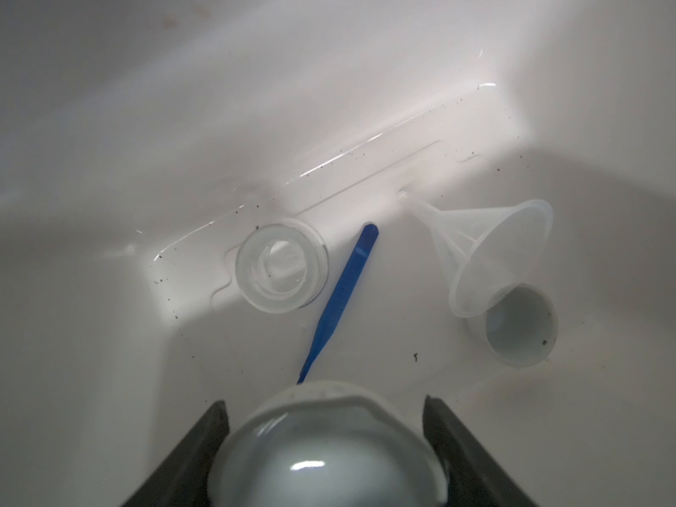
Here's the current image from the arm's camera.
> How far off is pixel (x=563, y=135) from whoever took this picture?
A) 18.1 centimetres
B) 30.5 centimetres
A
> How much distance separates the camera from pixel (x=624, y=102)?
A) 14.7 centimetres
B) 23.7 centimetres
A
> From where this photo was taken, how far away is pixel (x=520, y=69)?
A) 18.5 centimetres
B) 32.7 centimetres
A
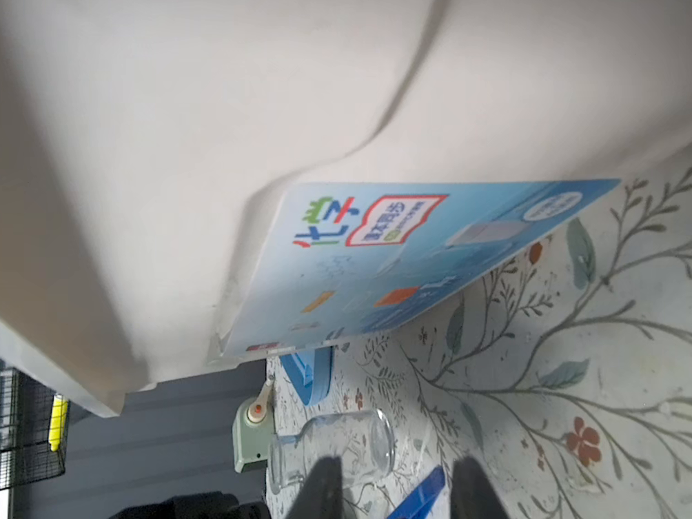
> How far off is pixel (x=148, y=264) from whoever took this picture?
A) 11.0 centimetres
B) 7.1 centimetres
A
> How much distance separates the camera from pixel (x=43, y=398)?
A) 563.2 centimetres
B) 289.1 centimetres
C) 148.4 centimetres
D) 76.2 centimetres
D
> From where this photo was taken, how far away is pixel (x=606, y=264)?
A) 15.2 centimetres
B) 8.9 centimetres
A
